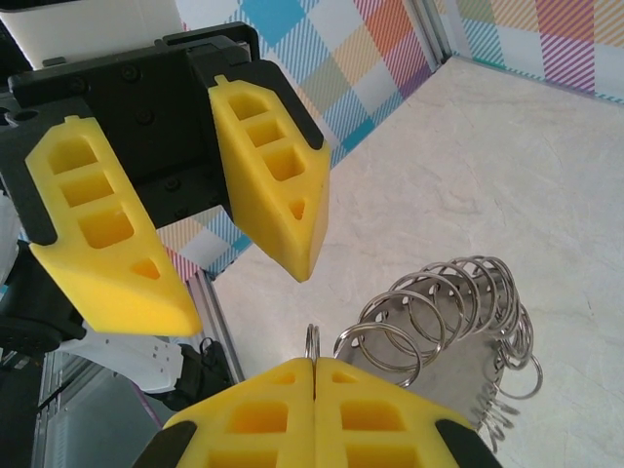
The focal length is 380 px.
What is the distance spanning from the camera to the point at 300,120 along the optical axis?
0.397 feet

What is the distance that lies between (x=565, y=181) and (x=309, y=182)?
0.555 meters

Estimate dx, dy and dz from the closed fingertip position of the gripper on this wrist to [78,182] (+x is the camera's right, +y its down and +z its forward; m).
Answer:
(-0.060, -0.048, 0.004)

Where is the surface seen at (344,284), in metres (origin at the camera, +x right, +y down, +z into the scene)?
(0.063, 0.083, 0.649)

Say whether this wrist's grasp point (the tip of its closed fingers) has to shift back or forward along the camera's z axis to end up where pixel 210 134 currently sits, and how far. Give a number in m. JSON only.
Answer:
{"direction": "forward", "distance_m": 0.047}

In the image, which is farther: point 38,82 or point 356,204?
point 356,204

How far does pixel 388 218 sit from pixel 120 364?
464 mm

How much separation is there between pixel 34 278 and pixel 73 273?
36.7 centimetres

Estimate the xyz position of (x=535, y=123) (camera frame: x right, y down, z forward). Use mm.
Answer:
(363, -178, 603)

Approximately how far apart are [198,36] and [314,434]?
141 millimetres

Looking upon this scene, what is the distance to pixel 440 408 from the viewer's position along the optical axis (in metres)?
0.067

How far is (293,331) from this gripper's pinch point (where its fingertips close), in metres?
0.580

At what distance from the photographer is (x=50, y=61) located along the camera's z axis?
11.8 centimetres

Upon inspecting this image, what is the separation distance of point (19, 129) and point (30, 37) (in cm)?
3.2

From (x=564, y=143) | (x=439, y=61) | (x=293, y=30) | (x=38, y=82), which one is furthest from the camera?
(x=439, y=61)

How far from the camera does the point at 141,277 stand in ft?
0.291

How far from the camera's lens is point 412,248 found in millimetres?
610

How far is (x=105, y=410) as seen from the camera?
2.723ft

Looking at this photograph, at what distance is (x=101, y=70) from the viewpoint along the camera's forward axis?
12.1 centimetres

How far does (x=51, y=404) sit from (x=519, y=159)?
1181 millimetres

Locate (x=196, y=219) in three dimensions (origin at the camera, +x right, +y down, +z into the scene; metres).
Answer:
(-0.239, -0.033, 0.826)

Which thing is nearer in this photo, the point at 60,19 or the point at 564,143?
the point at 60,19

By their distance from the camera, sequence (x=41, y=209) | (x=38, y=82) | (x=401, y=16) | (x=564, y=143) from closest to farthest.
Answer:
(x=41, y=209) → (x=38, y=82) → (x=564, y=143) → (x=401, y=16)

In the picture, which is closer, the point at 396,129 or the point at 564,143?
the point at 564,143

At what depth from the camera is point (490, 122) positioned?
2.136 ft

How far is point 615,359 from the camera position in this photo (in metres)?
0.403

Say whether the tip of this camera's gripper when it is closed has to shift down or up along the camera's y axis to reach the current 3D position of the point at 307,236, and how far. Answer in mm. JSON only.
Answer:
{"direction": "up", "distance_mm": 35}
